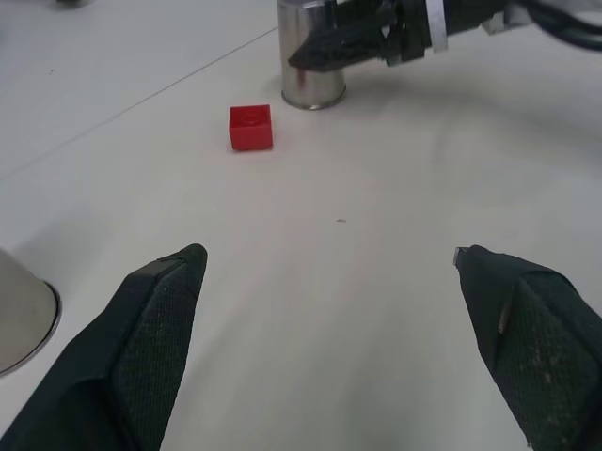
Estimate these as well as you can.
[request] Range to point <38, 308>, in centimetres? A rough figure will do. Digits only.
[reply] 20
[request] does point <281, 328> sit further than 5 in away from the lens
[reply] Yes.
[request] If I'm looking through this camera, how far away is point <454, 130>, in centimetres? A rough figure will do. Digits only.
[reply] 31
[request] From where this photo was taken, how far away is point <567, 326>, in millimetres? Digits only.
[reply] 62
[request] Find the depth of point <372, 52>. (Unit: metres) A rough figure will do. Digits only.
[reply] 0.26
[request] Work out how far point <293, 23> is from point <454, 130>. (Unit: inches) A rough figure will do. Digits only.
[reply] 6
